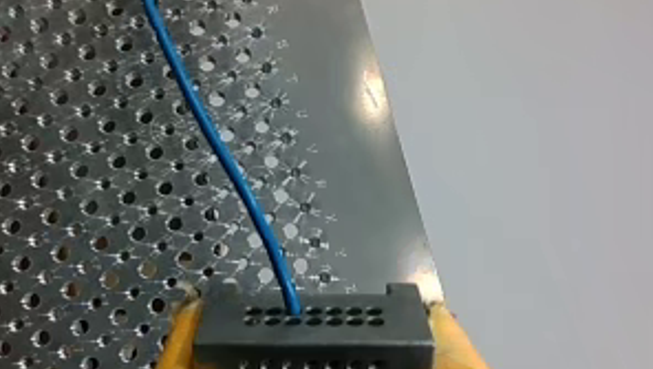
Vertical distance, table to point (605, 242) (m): 0.000
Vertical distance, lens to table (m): 0.369
